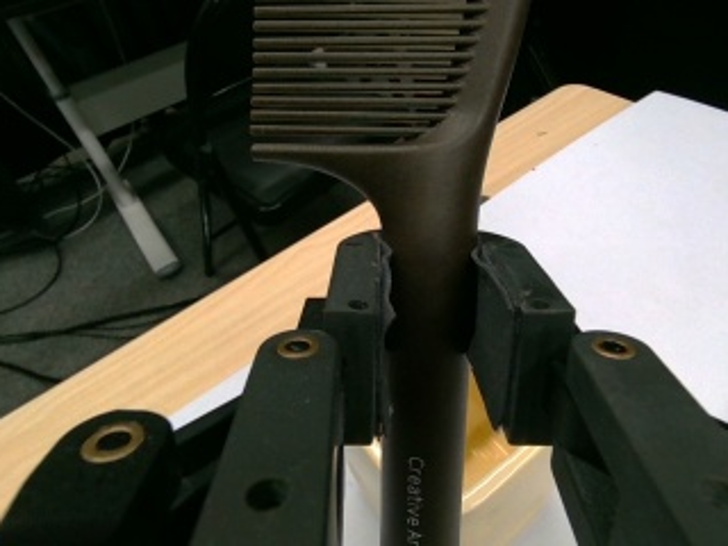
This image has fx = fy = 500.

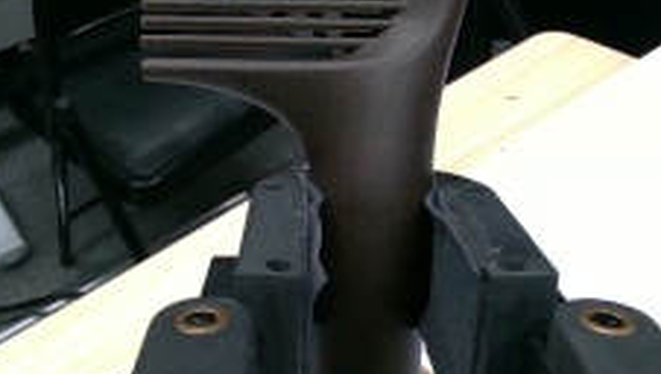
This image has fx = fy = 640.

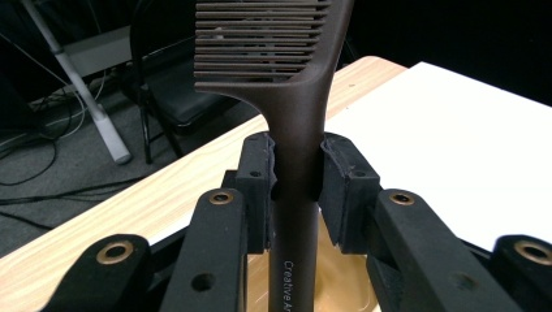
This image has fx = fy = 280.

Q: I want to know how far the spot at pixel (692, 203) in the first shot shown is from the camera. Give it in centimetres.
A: 37.1 centimetres
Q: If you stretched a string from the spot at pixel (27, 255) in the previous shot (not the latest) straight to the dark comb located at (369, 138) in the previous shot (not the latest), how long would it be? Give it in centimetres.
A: 133.3 centimetres
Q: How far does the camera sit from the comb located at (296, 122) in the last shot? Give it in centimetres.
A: 9.6 centimetres
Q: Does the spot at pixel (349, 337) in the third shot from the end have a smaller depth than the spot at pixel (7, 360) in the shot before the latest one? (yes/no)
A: Yes
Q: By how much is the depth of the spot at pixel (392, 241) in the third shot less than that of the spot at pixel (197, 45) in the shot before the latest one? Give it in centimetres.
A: 3.5 centimetres
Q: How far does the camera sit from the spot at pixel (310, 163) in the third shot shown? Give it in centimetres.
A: 10.0 centimetres
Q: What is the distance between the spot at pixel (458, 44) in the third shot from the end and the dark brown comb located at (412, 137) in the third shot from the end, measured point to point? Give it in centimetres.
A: 2.0 centimetres
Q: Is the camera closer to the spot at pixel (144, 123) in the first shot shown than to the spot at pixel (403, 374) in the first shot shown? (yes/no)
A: No
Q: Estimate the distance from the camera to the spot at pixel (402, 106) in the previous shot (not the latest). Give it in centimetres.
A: 9.6 centimetres
